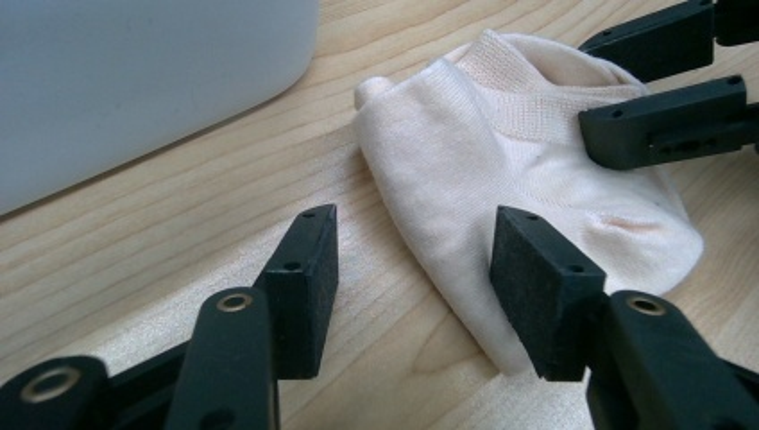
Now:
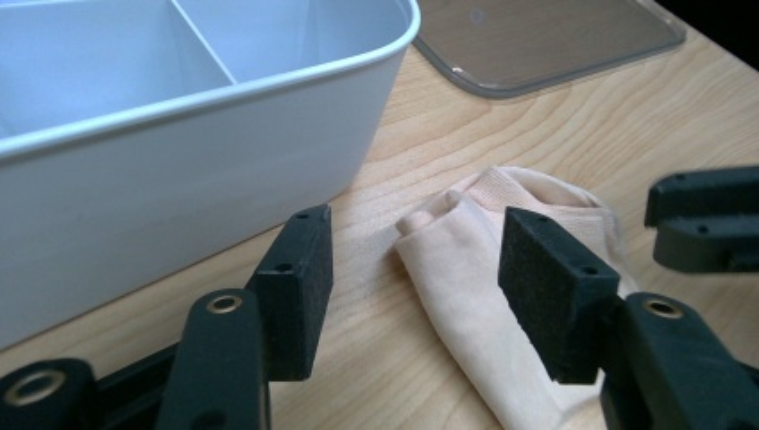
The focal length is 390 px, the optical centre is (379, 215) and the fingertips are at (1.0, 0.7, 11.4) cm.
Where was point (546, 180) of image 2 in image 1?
[558, 50]
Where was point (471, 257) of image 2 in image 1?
[448, 136]
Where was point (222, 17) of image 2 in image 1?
out of view
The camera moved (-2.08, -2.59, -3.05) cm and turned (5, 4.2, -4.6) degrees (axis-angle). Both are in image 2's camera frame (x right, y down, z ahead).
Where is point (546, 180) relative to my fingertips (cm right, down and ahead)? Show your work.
In image 1: (558, 50)
Lens distortion: small
Corrected for the turn = (558, 50) rotated by (-5, -4.2, 4.6) degrees = (530, 106)
Parallax in y = 106 - 180 = -74 px
Pixels from centre = 106 - 215 = -109 px
Depth = (focal length · move down - pixels from centre · move ahead) / parallax = (390 · (-2.59) - (-109) · (-3.05)) / (-74) = (-1010.1 - 332.45) / (-74) = -1342.55 / (-74) = 18.1 cm
Right of the camera = (x - centre x) · depth / focal length = (546 - 379) · 18.1 / 390 = 7.8 cm
Down from the camera = (y - centre y) · depth / focal length = (180 - 215) · 18.1 / 390 = -1.6 cm
Offset = (right, down, depth) - fingertips = (7.8, -1.6, 18.1) - (1.0, 0.7, 11.4) = (6.8, -2.3, 6.7) cm
Would the fingertips close on that exact spot? no
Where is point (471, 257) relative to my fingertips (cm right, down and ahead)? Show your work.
In image 1: (448, 136)
Lens distortion: small
Corrected for the turn = (448, 136) rotated by (-5, -4.2, 4.6) degrees = (423, 176)
Parallax in y = 176 - 257 = -81 px
Pixels from centre = 176 - 215 = -39 px
Depth = (focal length · move down - pixels from centre · move ahead) / parallax = (390 · (-2.59) - (-39) · (-3.05)) / (-81) = (-1010.1 - 118.95) / (-81) = -1129.05 / (-81) = 13.9 cm
Right of the camera = (x - centre x) · depth / focal length = (471 - 379) · 13.9 / 390 = 3.3 cm
Down from the camera = (y - centre y) · depth / focal length = (257 - 215) · 13.9 / 390 = 1.5 cm
Offset = (right, down, depth) - fingertips = (3.3, 1.5, 13.9) - (1.0, 0.7, 11.4) = (2.3, 0.8, 2.5) cm
Would the fingertips close on that exact spot? no
